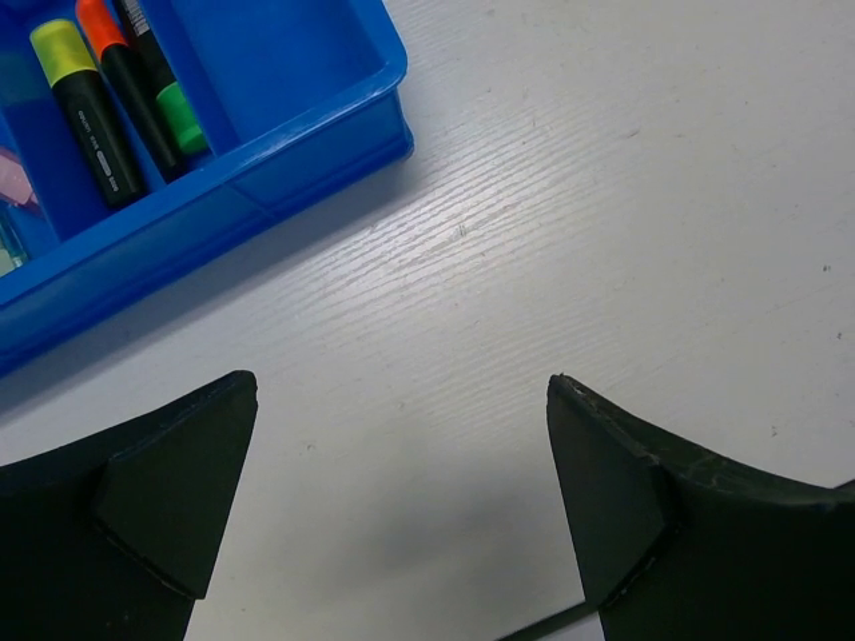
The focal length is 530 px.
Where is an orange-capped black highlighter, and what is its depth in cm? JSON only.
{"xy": [123, 67], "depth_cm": 27.3}
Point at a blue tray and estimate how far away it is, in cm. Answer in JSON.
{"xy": [289, 80], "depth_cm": 28.9}
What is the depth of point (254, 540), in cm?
28.5
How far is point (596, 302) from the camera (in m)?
0.274
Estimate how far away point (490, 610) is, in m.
0.274
